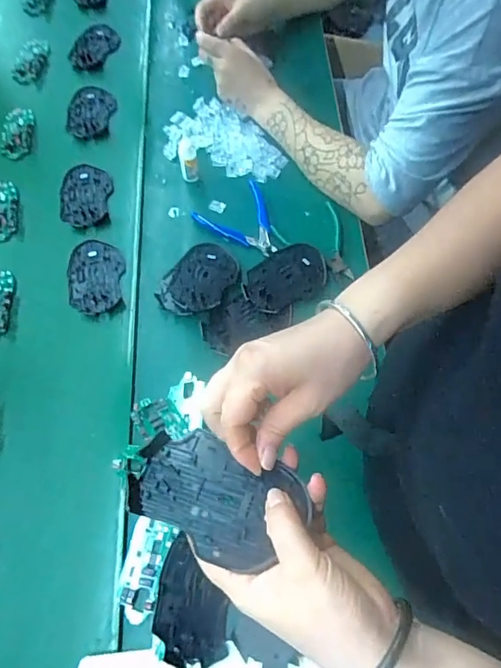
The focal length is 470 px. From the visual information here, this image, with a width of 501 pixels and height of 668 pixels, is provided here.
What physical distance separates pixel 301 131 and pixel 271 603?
0.575 meters

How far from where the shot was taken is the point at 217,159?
689 mm

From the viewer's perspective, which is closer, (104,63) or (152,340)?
(152,340)

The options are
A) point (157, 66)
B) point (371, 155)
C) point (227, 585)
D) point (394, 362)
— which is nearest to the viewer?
point (227, 585)

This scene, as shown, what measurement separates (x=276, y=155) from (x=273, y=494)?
0.531m

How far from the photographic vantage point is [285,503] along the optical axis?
0.284 metres

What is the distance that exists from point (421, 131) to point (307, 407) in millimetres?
421

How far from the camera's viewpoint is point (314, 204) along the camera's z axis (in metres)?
0.652

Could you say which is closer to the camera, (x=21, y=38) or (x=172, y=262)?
(x=172, y=262)

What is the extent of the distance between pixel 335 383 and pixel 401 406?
6.7cm

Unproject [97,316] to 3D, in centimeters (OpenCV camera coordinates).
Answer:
(-19.4, -2.2, 59.4)

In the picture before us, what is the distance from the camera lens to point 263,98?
0.677 m

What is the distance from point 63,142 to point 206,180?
0.244 m

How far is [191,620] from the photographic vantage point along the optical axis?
432mm

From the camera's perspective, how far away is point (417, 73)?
0.550 metres

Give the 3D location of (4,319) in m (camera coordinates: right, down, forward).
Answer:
(-0.308, -0.018, 0.587)

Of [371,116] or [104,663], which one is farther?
[371,116]

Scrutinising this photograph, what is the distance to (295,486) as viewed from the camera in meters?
0.305

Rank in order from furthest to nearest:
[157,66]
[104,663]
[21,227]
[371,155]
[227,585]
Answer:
[157,66] → [21,227] → [371,155] → [104,663] → [227,585]

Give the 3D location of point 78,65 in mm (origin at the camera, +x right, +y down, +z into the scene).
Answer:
(-292, -457, 798)

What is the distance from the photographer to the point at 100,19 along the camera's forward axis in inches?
33.21

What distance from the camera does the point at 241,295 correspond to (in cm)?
58.2

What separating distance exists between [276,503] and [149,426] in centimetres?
25.3
